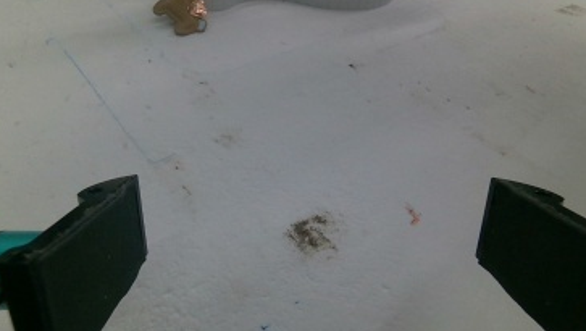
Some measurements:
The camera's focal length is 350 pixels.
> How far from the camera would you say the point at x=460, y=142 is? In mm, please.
It's about 228 mm away.
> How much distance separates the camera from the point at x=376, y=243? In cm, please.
The point at x=376, y=243 sits about 16.5 cm away.
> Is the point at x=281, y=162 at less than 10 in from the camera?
Yep
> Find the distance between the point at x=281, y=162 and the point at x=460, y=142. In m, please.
About 0.119 m.
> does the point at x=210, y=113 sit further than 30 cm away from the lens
Nope
